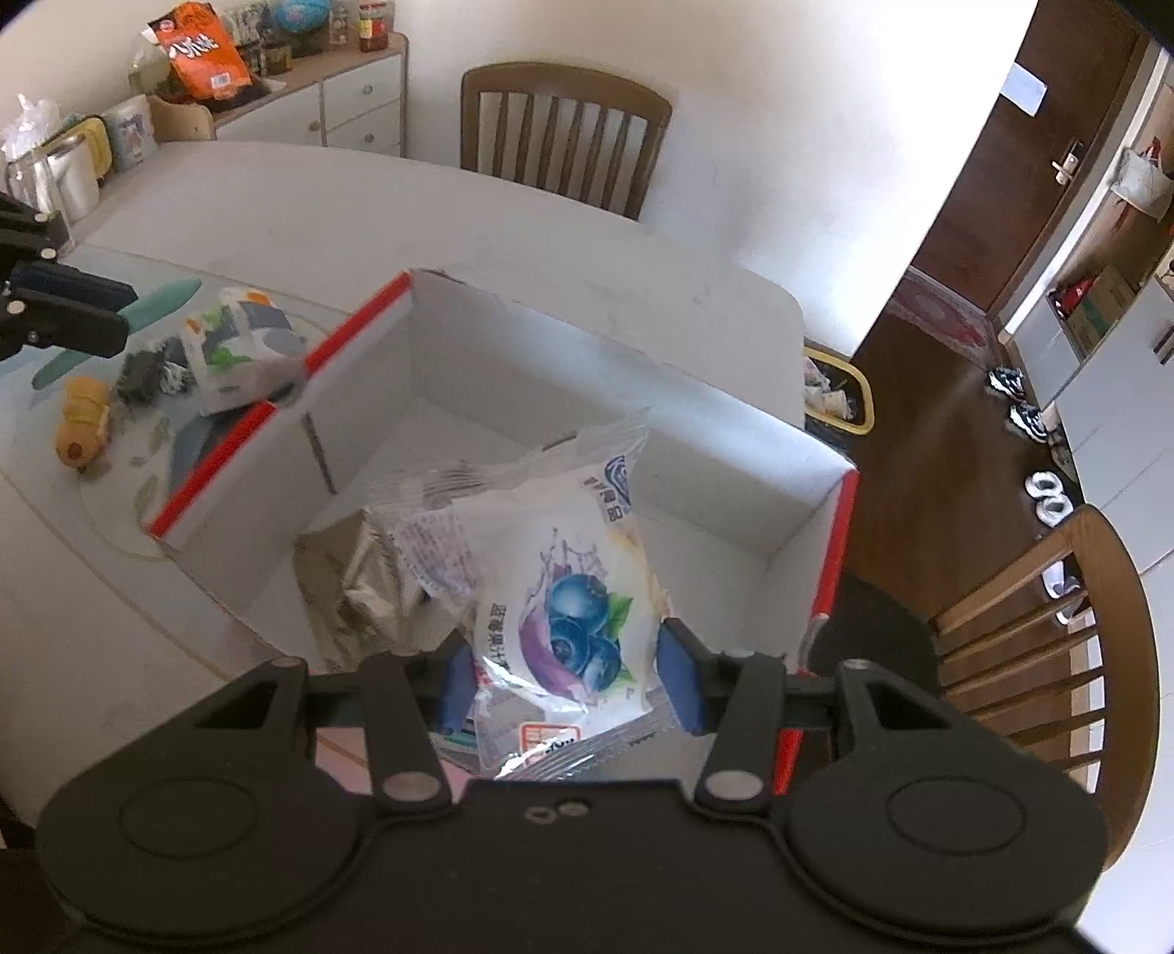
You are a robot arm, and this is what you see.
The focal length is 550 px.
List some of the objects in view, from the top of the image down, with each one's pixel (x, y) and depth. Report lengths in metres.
wooden chair: [570, 89], 0.910 m
white drawer cabinet: [351, 95], 0.898 m
white drawer cabinet: [294, 118], 0.792 m
white drawer cabinet: [378, 130], 1.057 m
white plastic snack package: [244, 350], 0.326 m
yellow trash bin: [841, 374], 1.250 m
shoe: [1007, 381], 1.854 m
shoe: [1026, 417], 1.744 m
white open box: [743, 514], 0.323 m
white plastic snack package: [541, 558], 0.127 m

